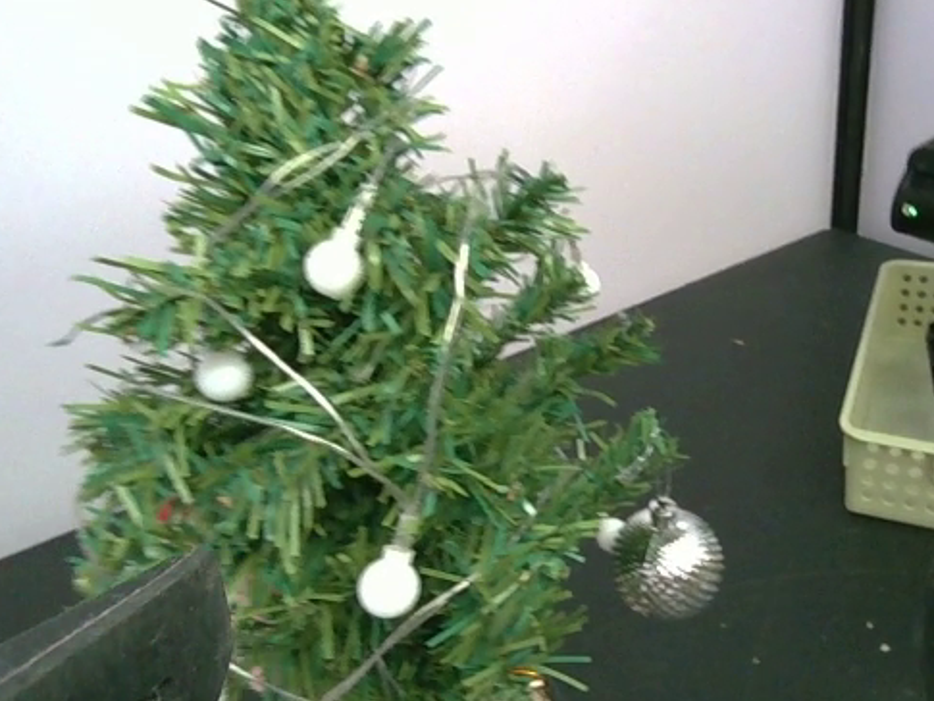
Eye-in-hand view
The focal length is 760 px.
Lit by the same flash from equal distance, which of the white bead at 389,584 or the silver glitter ball would block less of the light?

The white bead.

Someone named the side of the white bead at 389,584 that the silver glitter ball is on and got it wrong. Which side did they name, left or right?

Left.

Reading across the image the way English is read, which one comes earlier, the silver glitter ball or the white bead at 389,584?

The white bead.

If this photo were converted to a disparity image with closer points shown lighter, which would be lighter, the silver glitter ball or the white bead at 389,584?

The white bead.

To stretch a string straight from the camera to one object, which needs the shorter string, the silver glitter ball or the white bead at 389,584?

The white bead.

